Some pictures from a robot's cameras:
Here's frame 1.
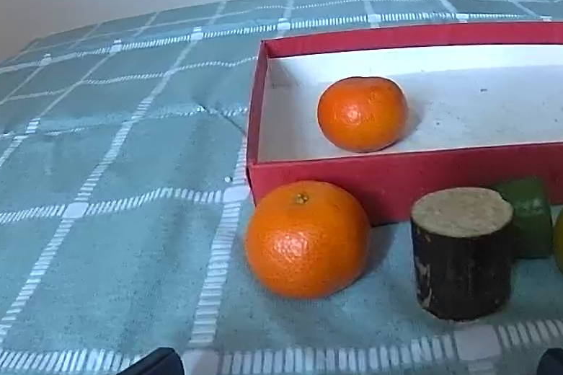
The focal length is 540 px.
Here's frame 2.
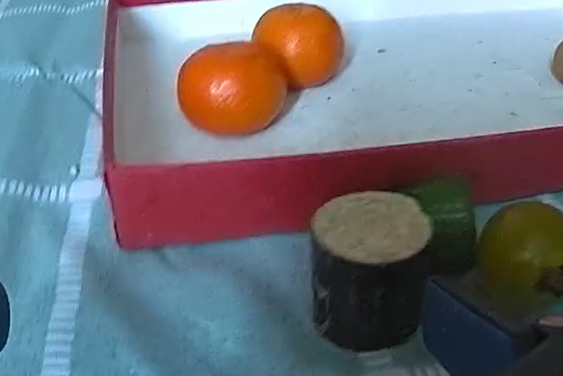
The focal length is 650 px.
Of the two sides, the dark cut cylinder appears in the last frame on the right.
